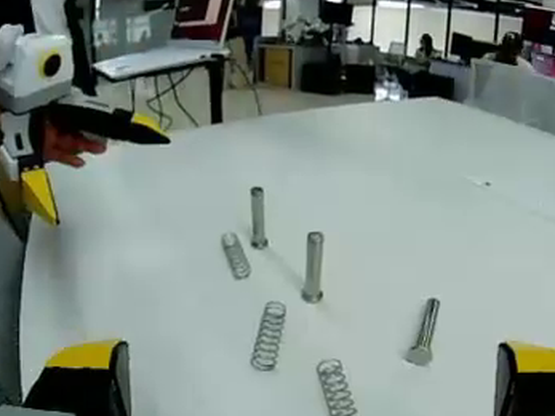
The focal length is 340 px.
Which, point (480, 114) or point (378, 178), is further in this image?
point (480, 114)

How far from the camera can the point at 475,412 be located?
0.152 meters

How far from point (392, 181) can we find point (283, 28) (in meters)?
5.212

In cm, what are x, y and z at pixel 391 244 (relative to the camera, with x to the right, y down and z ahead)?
(11.1, 3.6, 32.0)

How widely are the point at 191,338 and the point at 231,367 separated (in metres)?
0.039

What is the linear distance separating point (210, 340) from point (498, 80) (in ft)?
4.176

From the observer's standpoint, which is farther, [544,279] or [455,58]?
[455,58]

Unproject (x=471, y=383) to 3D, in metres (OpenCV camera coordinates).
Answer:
(0.123, 0.115, 0.172)

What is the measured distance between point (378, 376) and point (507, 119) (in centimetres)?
105.3

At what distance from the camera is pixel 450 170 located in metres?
0.494

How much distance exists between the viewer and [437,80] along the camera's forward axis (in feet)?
13.491

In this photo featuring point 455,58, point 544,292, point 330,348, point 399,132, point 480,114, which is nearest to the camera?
point 330,348

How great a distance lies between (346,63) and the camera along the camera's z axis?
4820 mm

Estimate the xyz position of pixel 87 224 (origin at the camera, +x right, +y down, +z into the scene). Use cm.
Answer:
(-22.7, 2.0, 35.8)

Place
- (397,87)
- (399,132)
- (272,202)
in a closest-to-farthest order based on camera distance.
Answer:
(272,202), (399,132), (397,87)

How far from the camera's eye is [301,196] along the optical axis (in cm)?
41.5

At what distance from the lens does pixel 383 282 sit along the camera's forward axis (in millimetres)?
270

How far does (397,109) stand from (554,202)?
57.8 centimetres

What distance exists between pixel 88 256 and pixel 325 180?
311 millimetres

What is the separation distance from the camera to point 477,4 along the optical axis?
3.756 meters

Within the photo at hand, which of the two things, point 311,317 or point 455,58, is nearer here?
point 311,317

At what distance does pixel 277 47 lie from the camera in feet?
15.745

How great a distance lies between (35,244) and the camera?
317 millimetres
